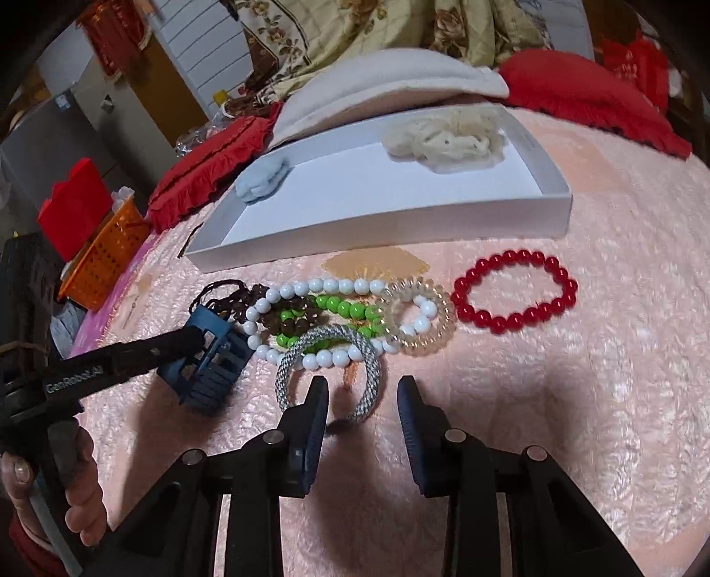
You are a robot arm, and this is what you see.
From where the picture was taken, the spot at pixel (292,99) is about 14.5in away.
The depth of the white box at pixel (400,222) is 6.4in.
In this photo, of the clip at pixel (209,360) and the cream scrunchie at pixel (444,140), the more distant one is the cream scrunchie.
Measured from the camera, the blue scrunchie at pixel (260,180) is 11.3in away.
